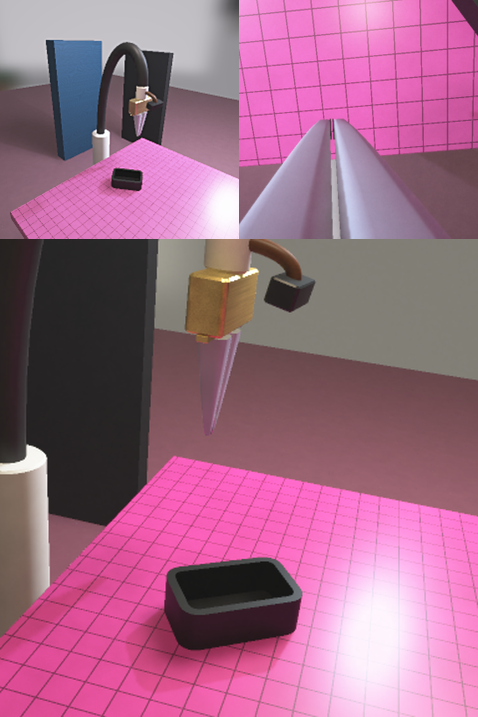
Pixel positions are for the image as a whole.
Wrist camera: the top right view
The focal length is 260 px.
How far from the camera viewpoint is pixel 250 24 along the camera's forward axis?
0.725ft

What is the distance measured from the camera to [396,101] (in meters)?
0.266

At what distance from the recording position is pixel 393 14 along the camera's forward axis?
231mm

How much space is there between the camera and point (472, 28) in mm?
243

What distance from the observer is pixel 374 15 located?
0.230 metres

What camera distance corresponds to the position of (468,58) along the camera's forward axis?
25.6cm

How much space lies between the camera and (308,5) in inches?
8.65

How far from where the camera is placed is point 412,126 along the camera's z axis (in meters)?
0.279
